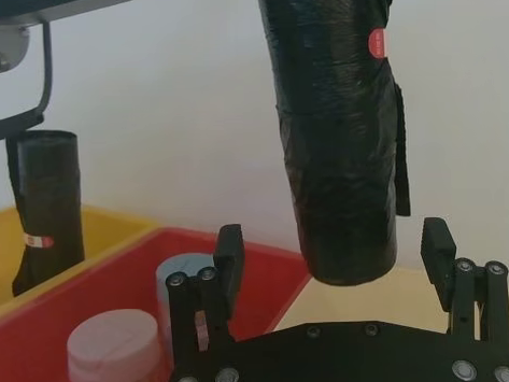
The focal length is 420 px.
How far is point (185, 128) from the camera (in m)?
0.452
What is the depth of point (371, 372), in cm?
10.4
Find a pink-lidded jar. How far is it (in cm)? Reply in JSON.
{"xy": [116, 364], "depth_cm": 23.3}
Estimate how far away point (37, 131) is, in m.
0.380
